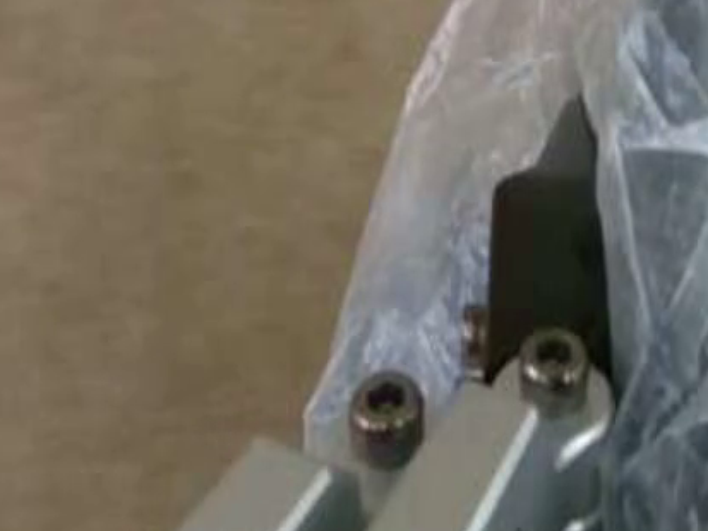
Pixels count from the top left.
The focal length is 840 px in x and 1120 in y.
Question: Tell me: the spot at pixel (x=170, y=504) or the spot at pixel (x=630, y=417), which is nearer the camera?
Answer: the spot at pixel (x=630, y=417)

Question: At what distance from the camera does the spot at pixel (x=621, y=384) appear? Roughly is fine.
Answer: 98 millimeters

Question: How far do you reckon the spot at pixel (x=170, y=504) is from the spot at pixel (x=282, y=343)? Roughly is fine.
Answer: 72 millimeters

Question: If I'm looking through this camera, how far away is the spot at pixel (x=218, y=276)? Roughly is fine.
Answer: 439 millimeters

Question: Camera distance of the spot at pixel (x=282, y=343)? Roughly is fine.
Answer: 431 millimeters

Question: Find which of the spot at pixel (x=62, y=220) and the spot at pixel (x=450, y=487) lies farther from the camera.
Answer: the spot at pixel (x=62, y=220)

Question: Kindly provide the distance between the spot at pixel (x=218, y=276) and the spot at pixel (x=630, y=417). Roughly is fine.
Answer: 356 millimeters

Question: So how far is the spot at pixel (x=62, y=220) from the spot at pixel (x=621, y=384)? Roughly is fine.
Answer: 388 millimeters

